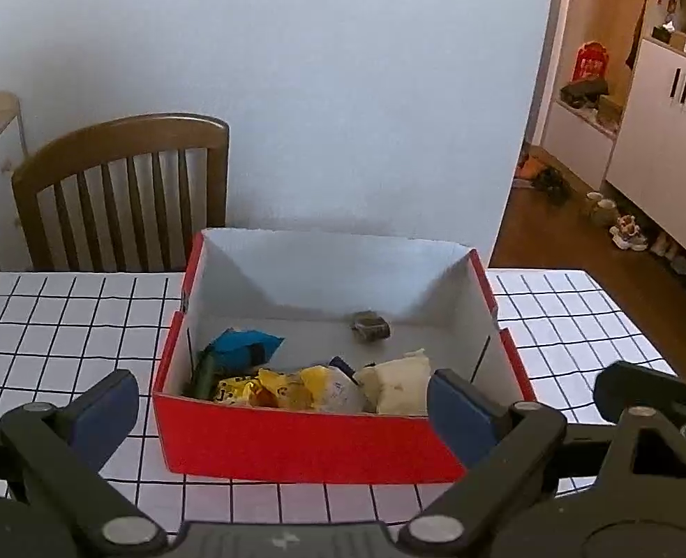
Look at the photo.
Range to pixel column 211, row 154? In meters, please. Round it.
1.01 m
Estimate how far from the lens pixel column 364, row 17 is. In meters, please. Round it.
1.05 m
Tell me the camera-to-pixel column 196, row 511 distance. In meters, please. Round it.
0.37 m
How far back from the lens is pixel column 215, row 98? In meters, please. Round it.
1.09 m
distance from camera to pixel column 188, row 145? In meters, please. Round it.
0.98 m
